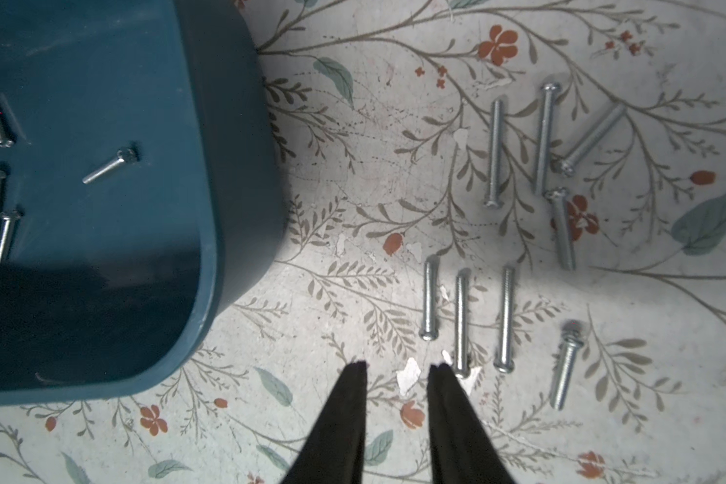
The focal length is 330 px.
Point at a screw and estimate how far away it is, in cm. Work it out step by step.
Position in the image: (572, 344)
Edge pixels: (559, 410), (574, 330)
Span in the image = √((574 − 559)² + (410 − 330)²) = 81 px
Real span ≈ 3.5 cm
Depth = focal length × real span ÷ span in the image = 330 × 3.5 ÷ 81 = 14.3 cm
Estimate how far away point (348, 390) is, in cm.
8.0
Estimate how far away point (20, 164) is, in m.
0.191
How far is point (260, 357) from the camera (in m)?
0.175
